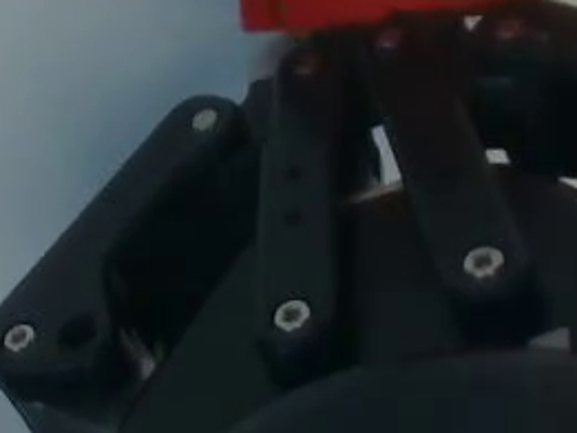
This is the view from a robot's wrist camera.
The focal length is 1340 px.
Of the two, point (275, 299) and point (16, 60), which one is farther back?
Point (16, 60).
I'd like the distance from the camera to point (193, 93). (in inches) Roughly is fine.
12 in.
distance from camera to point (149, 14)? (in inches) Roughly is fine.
11 in.
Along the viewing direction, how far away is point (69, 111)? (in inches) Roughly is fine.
12 in.
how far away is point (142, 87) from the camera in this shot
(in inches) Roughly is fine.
12 in.
